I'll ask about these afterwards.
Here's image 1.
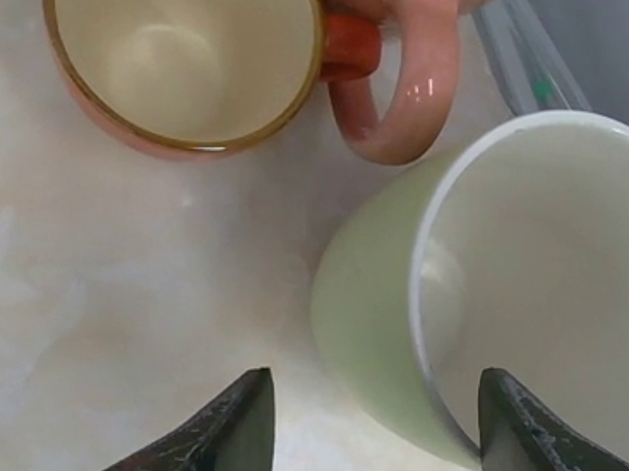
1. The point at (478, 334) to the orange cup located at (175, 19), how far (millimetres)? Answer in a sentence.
distance from the point at (478, 334) to the orange cup located at (175, 19) is roughly 135 millimeters
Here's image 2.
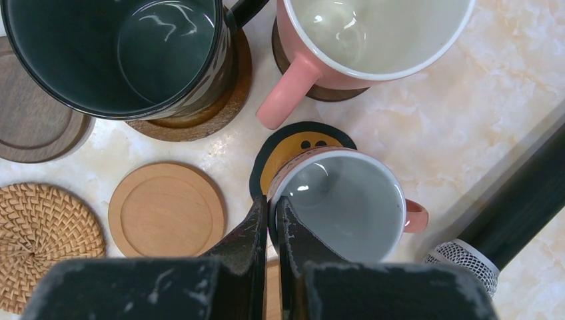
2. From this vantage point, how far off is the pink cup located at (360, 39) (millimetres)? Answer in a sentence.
The pink cup located at (360, 39) sits 215 millimeters from the camera.
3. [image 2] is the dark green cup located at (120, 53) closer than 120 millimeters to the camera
no
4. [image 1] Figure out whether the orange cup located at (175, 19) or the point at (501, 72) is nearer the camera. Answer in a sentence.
Of the point at (501, 72) and the orange cup located at (175, 19), the one in front from the camera's view is the orange cup located at (175, 19).
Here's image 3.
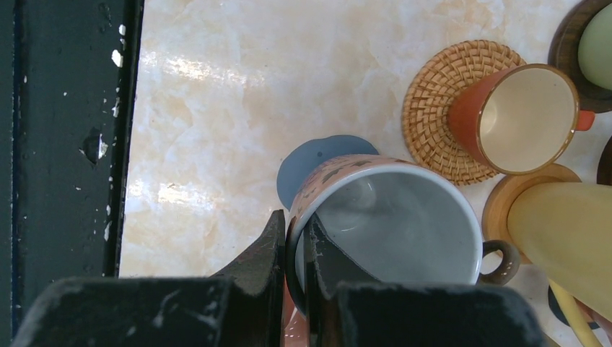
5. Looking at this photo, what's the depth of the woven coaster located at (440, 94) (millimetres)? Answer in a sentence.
The woven coaster located at (440, 94) has a depth from the camera of 228 millimeters.
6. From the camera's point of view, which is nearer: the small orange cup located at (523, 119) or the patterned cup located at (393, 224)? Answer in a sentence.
Of the small orange cup located at (523, 119) and the patterned cup located at (393, 224), the shallower in depth is the patterned cup.
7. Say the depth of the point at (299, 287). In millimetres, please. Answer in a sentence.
The estimated depth of the point at (299, 287) from the camera is 118 millimeters.
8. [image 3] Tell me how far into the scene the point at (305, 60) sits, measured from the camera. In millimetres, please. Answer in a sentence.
The picture puts the point at (305, 60) at a depth of 218 millimeters.
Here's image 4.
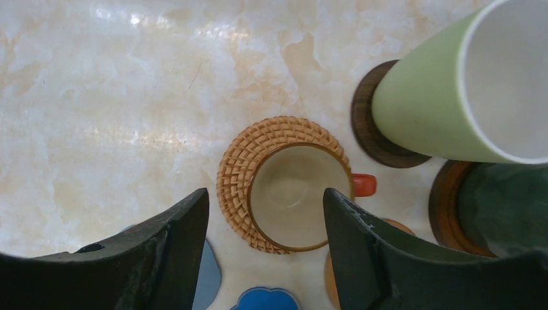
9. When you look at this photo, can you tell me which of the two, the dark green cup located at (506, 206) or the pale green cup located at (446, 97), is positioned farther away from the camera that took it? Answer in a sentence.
For the dark green cup located at (506, 206) versus the pale green cup located at (446, 97), the deeper object is the dark green cup.
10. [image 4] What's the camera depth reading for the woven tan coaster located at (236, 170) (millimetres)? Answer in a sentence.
The woven tan coaster located at (236, 170) has a depth from the camera of 213 millimeters.
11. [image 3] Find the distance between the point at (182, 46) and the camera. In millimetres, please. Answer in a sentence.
The picture puts the point at (182, 46) at a depth of 209 millimeters.
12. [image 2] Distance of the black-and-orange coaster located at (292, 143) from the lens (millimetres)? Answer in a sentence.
The estimated depth of the black-and-orange coaster located at (292, 143) from the camera is 226 millimeters.
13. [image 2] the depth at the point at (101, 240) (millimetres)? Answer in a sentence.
From the lens, the point at (101, 240) is about 223 millimeters away.
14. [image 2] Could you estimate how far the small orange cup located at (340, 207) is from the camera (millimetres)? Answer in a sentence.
Measured from the camera, the small orange cup located at (340, 207) is 175 millimeters away.
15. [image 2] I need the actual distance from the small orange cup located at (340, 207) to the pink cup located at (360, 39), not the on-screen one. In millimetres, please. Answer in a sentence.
The distance from the small orange cup located at (340, 207) to the pink cup located at (360, 39) is 128 millimeters.
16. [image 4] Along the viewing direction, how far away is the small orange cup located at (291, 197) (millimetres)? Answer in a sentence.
Looking through the camera, the small orange cup located at (291, 197) is about 220 millimeters away.
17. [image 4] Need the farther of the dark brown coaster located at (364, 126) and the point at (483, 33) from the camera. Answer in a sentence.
Of the dark brown coaster located at (364, 126) and the point at (483, 33), the one sitting further away is the dark brown coaster located at (364, 126).
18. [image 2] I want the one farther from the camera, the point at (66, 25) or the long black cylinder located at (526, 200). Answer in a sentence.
When the point at (66, 25) and the long black cylinder located at (526, 200) are compared by camera distance, the farther is the long black cylinder located at (526, 200).
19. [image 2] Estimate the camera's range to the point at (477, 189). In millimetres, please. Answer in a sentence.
The camera is separated from the point at (477, 189) by 244 millimeters.
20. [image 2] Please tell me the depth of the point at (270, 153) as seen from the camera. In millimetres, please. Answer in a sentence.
In camera coordinates, the point at (270, 153) has a depth of 227 millimeters.
